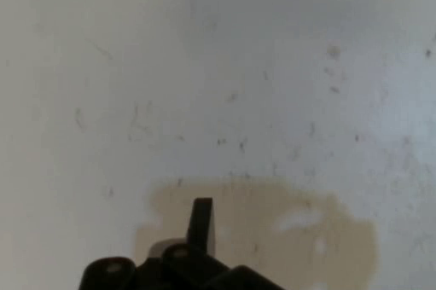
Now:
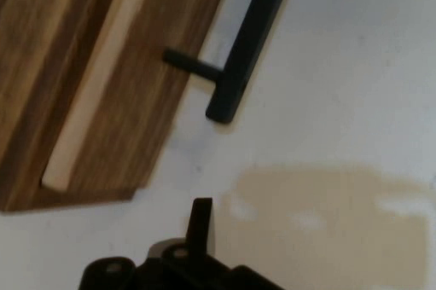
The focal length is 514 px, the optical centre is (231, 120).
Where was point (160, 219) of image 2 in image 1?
out of view
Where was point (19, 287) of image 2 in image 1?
[11, 35]
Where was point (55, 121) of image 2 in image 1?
out of view
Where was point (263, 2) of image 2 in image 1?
out of view
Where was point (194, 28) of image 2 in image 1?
out of view
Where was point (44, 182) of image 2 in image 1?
out of view
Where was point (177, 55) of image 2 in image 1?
out of view
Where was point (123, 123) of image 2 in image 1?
out of view
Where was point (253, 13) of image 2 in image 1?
out of view
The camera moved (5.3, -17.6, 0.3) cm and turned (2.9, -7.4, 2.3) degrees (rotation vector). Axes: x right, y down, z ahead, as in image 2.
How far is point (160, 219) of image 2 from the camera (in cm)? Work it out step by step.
Match in image 1: out of view, so can't triangulate
Estimated depth ≈ 39.3 cm
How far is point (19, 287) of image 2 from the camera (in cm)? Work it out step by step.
Match in image 1: (11, 35)
Lens distortion: small
Without the rotation = (11, 35) rotated by (-2.9, 7.4, -2.3) degrees = (84, 72)
Disparity in y = 72 - 287 = -215 px
Pixels from centre = 72 - 120 = -48 px
Depth = (focal length × move down - pixels from centre × move ahead) / disparity = (514 × (-17.6) - (-48) × 0.3) / (-215) = (-9046.4 - (-14.4)) / (-215) = -9032 / (-215) = 42.0 cm
